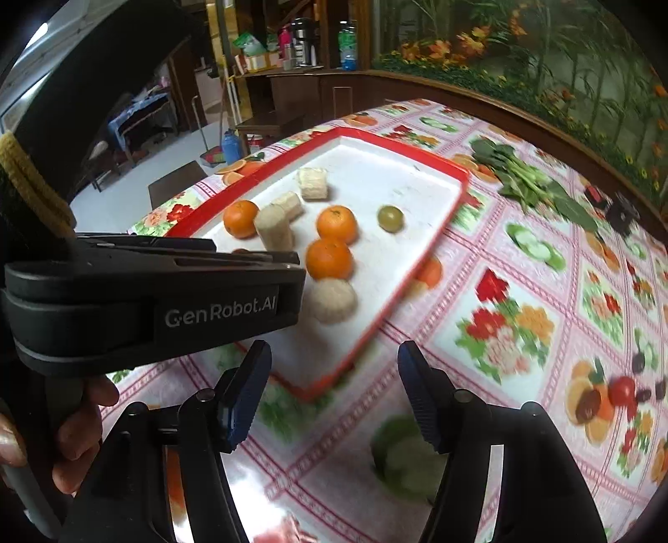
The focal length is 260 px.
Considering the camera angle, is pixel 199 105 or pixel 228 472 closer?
pixel 228 472

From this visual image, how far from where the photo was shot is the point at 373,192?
0.27 meters

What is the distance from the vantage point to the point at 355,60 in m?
1.01

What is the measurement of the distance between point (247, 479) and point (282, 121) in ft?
5.01

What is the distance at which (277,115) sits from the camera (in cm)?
131.7

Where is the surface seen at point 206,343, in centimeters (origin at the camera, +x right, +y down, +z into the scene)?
(-3.0, 1.5, 5.4)

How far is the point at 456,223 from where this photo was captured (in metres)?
0.24

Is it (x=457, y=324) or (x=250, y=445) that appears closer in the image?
(x=250, y=445)

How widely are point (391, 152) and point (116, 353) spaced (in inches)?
13.72

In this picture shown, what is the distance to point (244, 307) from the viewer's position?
6.3cm

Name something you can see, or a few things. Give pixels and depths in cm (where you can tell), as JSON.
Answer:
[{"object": "small red tomato", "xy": [621, 390]}, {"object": "green tomato", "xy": [391, 218], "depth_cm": 21.9}]

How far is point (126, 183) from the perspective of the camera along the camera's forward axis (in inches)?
78.94

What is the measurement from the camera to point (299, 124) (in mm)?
1278

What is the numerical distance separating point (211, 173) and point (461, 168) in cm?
205.5

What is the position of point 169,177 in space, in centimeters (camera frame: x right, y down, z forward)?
(-71.4, -44.6, 90.3)

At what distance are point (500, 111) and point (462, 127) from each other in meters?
0.72

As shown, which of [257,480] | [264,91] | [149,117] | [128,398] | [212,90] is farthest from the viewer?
[212,90]

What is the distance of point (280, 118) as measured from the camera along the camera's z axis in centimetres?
127.6
